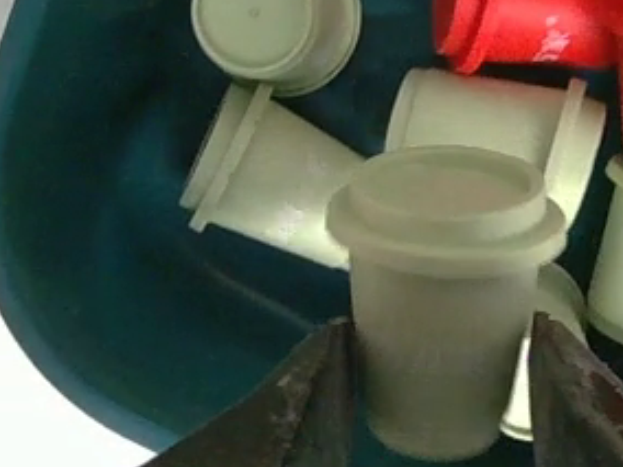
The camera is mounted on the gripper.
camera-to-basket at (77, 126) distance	176 mm
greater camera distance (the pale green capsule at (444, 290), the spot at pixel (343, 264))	the spot at pixel (343, 264)
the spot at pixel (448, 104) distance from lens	178 mm
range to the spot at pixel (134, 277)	192 mm
